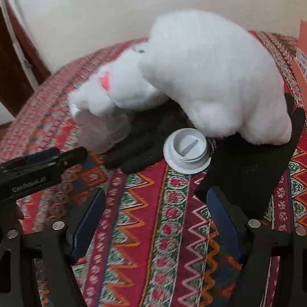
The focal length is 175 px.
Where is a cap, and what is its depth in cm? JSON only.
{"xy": [186, 151], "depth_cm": 22.1}
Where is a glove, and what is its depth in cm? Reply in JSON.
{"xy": [245, 168], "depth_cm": 18.4}
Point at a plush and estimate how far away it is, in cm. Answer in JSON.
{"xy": [202, 74], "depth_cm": 12.6}
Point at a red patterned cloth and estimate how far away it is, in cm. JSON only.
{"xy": [160, 250], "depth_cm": 17.3}
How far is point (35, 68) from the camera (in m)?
0.746
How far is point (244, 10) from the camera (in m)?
0.413
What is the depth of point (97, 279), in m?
0.162
